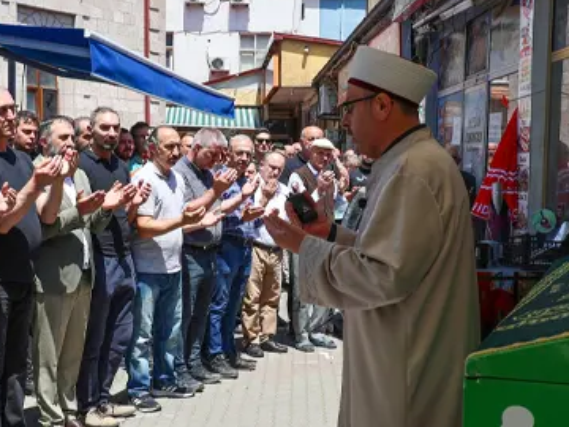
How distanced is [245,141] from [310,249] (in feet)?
15.3

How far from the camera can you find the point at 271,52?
28456 millimetres

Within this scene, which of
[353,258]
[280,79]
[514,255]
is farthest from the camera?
[280,79]

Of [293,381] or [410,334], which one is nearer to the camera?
[410,334]

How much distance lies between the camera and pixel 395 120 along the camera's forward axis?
2.98 metres

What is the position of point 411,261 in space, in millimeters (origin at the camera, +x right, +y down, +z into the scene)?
(405, 153, 2642)

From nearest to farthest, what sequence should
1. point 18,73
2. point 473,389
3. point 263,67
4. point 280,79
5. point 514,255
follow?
point 473,389 < point 514,255 < point 18,73 < point 280,79 < point 263,67

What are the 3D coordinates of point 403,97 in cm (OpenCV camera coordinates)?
(42, -41, 294)

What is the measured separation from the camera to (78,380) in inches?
222

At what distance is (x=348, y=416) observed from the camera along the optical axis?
9.62 ft

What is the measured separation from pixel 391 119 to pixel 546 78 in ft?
14.6

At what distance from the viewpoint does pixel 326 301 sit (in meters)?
2.78

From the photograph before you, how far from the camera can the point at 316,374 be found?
25.0 ft

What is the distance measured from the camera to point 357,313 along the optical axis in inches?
112

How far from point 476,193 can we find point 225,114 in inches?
108

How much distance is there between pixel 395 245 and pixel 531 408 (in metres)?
0.72

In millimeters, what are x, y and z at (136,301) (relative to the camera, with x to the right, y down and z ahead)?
(-1092, 649, 6124)

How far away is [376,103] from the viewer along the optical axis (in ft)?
9.73

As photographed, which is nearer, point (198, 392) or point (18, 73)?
point (198, 392)

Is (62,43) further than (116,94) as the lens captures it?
No

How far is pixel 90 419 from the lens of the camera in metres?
5.75

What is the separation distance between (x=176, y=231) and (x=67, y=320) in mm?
1248

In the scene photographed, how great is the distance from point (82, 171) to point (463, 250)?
11.4 ft
